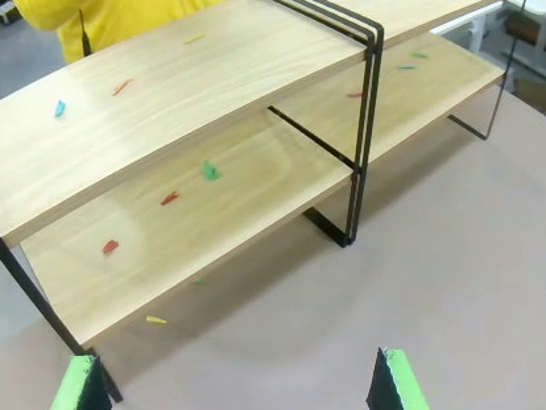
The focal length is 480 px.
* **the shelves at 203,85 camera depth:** 17 in
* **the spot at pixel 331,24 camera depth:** 20 in
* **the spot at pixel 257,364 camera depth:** 24 in
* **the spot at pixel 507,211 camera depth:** 30 in
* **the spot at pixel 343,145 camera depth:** 25 in
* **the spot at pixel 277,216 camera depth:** 22 in
